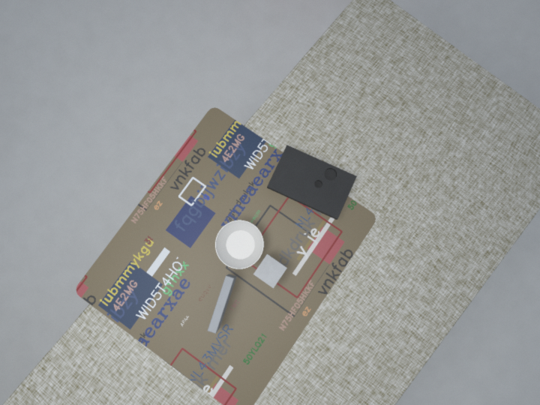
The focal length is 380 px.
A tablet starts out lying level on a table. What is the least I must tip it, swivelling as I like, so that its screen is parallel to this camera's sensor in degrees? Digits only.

8

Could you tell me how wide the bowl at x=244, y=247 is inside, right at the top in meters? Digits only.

0.090

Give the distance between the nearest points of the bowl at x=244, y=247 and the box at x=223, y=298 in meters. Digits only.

0.015

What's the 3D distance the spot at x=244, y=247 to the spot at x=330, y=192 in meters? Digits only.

0.200

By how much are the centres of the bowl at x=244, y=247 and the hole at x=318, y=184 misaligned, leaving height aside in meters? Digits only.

0.194

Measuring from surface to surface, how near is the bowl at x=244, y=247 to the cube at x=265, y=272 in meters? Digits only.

0.008

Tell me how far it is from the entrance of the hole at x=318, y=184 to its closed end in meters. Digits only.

0.010

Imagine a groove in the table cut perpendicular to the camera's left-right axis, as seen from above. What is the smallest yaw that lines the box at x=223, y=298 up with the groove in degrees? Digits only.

21

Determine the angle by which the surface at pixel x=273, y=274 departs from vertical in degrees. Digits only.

90

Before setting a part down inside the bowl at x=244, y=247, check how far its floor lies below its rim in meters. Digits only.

0.024

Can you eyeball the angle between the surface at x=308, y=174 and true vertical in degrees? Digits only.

90

